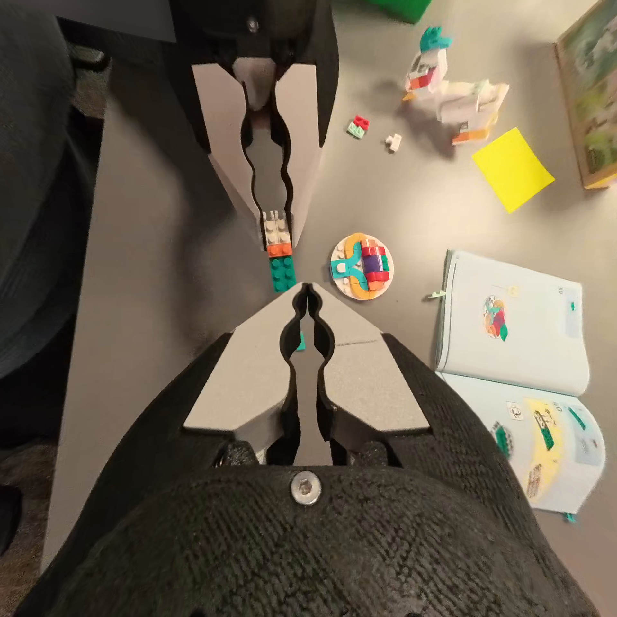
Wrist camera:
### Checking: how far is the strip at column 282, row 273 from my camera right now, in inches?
7.0 inches

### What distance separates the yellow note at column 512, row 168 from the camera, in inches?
11.7 inches

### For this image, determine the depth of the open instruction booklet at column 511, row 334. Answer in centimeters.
26.8 centimeters

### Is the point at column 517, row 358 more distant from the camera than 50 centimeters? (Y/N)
N

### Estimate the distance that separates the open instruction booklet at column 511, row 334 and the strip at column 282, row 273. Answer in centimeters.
25.0 centimeters

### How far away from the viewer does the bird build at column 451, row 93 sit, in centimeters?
25.1 centimeters

